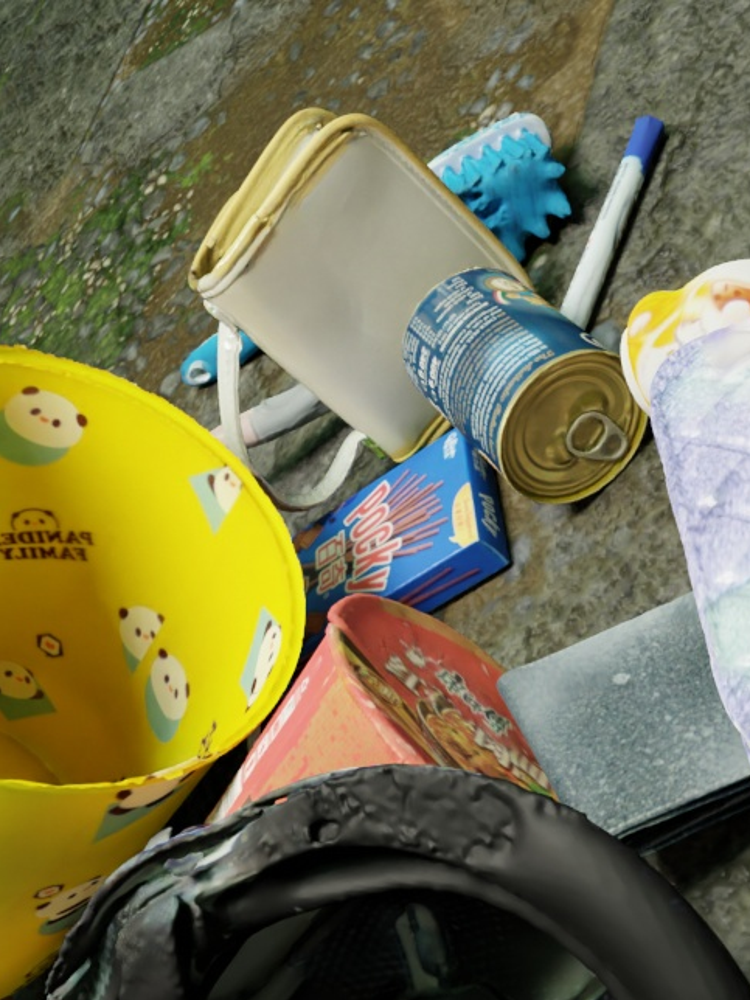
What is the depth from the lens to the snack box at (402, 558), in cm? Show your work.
Edge pixels: (307, 604), (499, 488)
Physical size across the line of sight ≈ 11.4 cm
Size in the image = √((499 − 307)² + (604 − 488)²) = 224 px
Focal length ≈ 1420 px
Depth = focal length × physical size / size in the image = 1420 × 11.4 / 224 = 72.3 cm
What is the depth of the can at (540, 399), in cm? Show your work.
Edge pixels: (434, 286), (617, 474)
Physical size across the line of sight ≈ 12.4 cm
Size in the image = √((617 − 434)² + (474 − 286)²) = 262 px
Depth = focal length × physical size / size in the image = 1420 × 12.4 / 262 = 67.2 cm
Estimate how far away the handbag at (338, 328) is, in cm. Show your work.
Edge pixels: (223, 440), (465, 205)
Physical size across the line of sight ≈ 17.3 cm
Size in the image = √((465 − 223)² + (440 − 205)²) = 337 px
Depth = focal length × physical size / size in the image = 1420 × 17.3 / 337 = 72.9 cm
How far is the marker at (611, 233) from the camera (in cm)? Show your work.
Edge pixels: (652, 115), (572, 322)
Physical size across the line of sight ≈ 11.5 cm
Size in the image = √((652 − 572)² + (322 − 115)²) = 222 px
Depth = focal length × physical size / size in the image = 1420 × 11.5 / 222 = 73.6 cm
